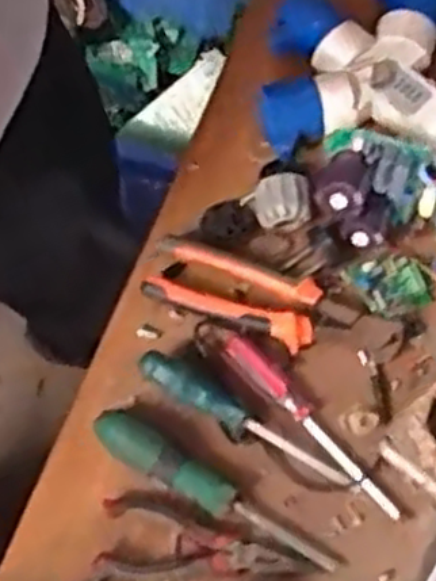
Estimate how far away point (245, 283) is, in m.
0.70
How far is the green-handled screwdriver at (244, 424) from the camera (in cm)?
66.3
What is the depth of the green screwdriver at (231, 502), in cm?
64.7
